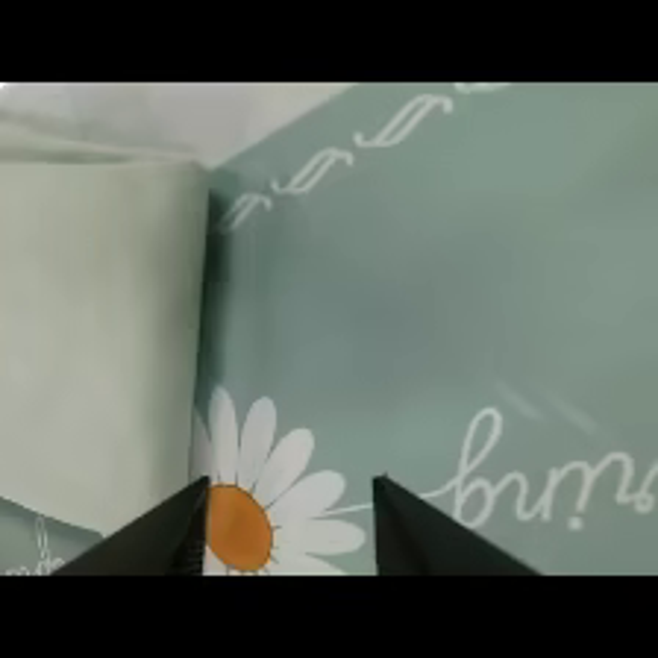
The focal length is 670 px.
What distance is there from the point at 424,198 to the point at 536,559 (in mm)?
119

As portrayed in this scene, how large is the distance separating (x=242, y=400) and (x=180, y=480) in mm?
43

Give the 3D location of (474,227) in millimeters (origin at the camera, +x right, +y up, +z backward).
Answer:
(56, 41, -201)

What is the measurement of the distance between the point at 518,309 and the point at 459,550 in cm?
8.6

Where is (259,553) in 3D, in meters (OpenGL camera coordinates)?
(-0.011, -0.079, -0.281)

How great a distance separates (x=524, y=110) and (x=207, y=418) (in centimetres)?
16.7

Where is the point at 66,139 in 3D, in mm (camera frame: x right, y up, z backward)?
(-94, 96, -288)

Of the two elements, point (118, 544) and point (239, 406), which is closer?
point (118, 544)

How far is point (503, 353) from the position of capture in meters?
0.204

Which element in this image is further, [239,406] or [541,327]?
[239,406]

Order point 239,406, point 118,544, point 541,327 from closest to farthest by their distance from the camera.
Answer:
point 118,544 → point 541,327 → point 239,406

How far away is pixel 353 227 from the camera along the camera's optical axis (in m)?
0.224

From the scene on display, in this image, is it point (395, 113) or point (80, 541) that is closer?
point (395, 113)

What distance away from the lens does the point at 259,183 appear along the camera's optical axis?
24.2 centimetres

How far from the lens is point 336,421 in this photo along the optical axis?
0.245m

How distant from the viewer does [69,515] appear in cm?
30.3

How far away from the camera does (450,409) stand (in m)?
0.219

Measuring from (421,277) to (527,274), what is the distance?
0.107 feet

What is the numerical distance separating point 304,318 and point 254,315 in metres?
0.022

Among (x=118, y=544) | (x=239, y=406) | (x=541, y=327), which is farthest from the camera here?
(x=239, y=406)

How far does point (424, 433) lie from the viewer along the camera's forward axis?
227mm

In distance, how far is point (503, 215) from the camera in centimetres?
19.6

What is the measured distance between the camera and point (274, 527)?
0.273 m
